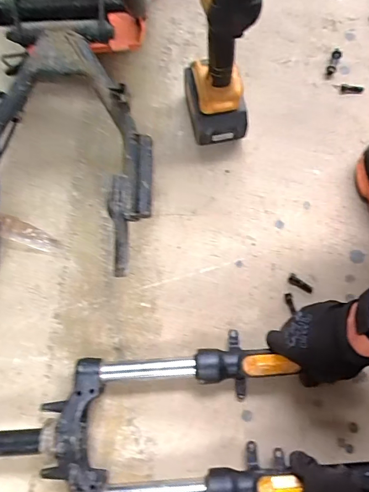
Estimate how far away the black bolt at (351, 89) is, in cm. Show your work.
Endpoints: (339, 89), (364, 89)
Real span ≈ 4.2 cm
Span in the image = 364 − 339 = 25 px
Focal length ≈ 390 px
Depth = focal length × real span / span in the image = 390 × 4.2 / 25 = 65.5 cm
